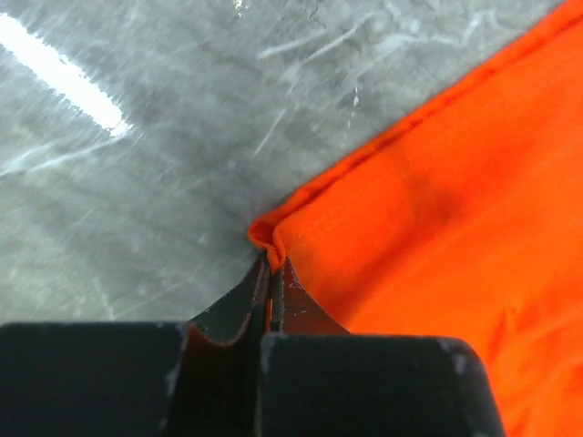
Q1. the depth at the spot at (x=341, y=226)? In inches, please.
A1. 6.0 inches

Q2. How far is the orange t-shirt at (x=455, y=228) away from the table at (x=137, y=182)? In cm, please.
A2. 13.8 centimetres

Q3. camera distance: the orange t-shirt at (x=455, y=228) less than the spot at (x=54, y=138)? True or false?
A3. False

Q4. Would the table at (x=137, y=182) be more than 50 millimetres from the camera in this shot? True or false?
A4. True

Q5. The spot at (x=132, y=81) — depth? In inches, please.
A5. 4.4 inches

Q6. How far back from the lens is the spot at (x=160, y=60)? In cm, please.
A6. 11.1 centimetres

